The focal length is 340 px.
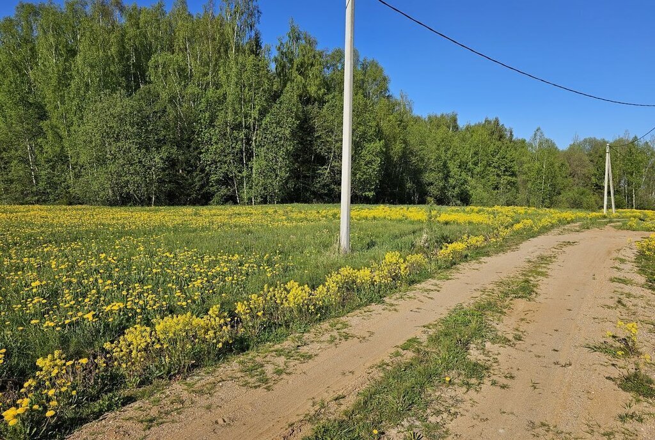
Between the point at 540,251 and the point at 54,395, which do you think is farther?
the point at 540,251

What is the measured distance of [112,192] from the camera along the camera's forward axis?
104 feet

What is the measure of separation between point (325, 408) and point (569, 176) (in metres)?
74.6

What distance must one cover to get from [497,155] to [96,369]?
66.1 m

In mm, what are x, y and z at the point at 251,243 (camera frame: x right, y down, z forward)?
(-2547, 799, 11203)

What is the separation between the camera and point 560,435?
2.99 m

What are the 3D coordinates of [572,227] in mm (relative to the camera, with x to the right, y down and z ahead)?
(15441, 464, 21219)

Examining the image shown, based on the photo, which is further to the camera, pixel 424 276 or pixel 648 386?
pixel 424 276

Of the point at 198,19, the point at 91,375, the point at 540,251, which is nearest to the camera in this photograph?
the point at 91,375

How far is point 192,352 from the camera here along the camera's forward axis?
4172 millimetres

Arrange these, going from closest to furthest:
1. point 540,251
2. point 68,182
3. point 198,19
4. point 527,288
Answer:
1. point 527,288
2. point 540,251
3. point 68,182
4. point 198,19

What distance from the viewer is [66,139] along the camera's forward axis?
3344 centimetres

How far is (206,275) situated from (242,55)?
34975 mm

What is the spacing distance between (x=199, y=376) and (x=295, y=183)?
36.3 metres

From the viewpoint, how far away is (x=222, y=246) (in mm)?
10547

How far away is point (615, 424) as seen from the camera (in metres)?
3.13

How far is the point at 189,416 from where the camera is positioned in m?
3.18

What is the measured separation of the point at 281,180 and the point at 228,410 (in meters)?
32.1

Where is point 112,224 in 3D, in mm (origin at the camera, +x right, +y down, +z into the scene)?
(-9728, 217, 15195)

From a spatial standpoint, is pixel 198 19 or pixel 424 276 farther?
pixel 198 19

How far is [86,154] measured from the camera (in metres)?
31.7

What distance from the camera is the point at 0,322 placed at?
4.71 metres

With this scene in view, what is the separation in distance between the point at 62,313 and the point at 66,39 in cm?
4555
